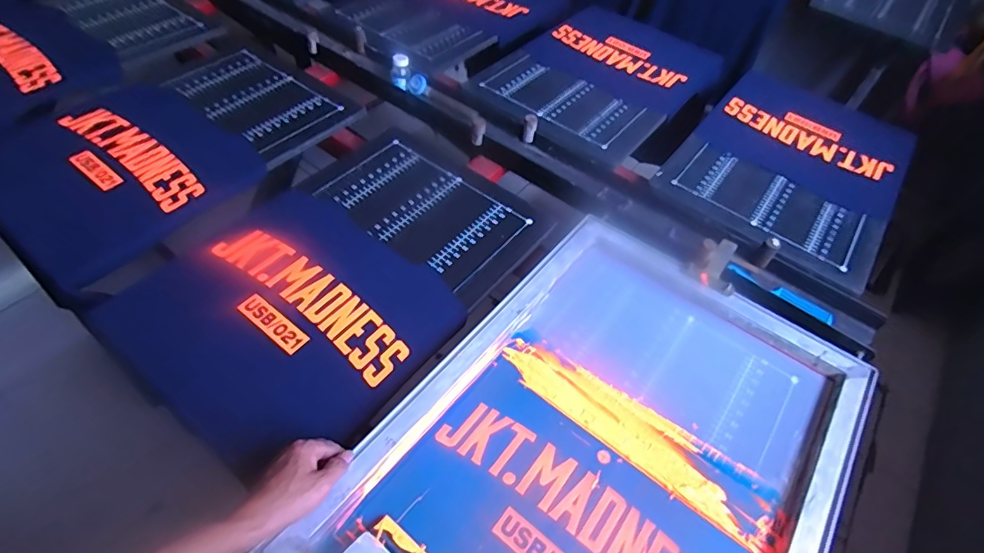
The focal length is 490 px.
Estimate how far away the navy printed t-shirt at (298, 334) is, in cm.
70.5
